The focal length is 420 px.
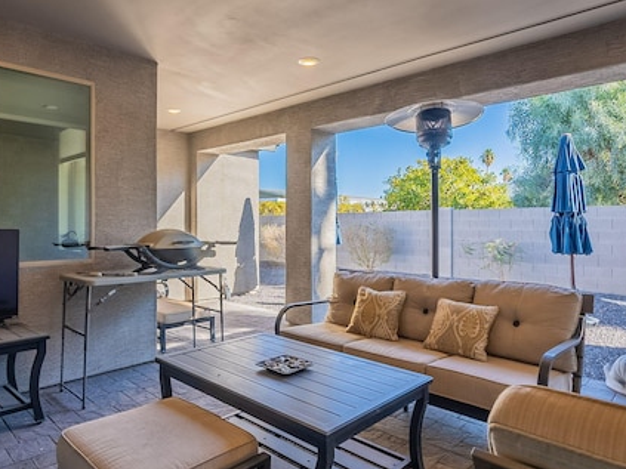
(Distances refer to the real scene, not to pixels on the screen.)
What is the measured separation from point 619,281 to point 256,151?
18.5ft

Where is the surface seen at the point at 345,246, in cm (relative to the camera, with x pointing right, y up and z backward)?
(48, -17, -658)

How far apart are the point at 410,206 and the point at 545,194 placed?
6.13 feet

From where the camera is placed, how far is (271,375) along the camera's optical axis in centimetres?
222

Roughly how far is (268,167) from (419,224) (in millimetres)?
3692

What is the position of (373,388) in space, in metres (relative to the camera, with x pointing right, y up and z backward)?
(0.28, -0.74, -2.09)

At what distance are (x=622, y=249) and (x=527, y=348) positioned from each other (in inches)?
80.3

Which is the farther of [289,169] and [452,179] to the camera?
[452,179]

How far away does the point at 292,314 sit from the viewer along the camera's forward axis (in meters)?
5.19

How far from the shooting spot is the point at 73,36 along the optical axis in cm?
332

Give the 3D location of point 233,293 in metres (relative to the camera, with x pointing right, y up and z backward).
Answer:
(-1.46, -1.05, -7.61)

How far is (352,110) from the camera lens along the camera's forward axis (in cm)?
464

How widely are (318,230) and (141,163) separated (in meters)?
2.10

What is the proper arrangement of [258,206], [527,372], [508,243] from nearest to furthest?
1. [527,372]
2. [508,243]
3. [258,206]

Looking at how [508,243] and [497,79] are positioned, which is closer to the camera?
[497,79]

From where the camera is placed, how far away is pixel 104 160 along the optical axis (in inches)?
141

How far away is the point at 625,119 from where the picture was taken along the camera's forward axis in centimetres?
570

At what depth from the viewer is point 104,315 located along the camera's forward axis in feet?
11.9

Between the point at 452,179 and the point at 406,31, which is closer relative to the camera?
the point at 406,31

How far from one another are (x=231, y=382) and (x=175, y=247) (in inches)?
64.5

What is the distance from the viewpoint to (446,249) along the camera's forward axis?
513 centimetres

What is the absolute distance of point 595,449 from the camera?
892 millimetres

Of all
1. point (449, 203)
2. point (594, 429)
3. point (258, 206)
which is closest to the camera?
point (594, 429)
